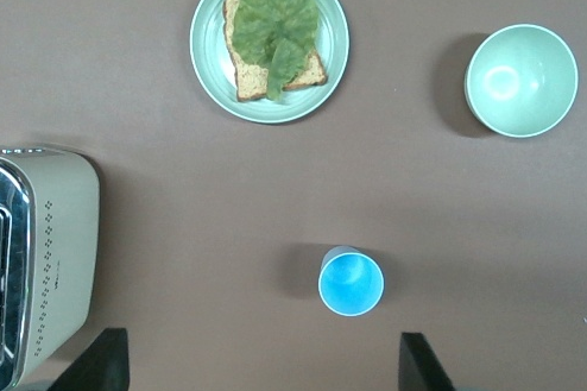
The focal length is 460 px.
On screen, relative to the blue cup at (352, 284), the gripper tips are lower.
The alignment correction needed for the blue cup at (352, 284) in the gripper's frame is 85 millimeters to the right and 106 millimeters down.
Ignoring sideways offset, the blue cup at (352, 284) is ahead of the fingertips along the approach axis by 423 millimeters.
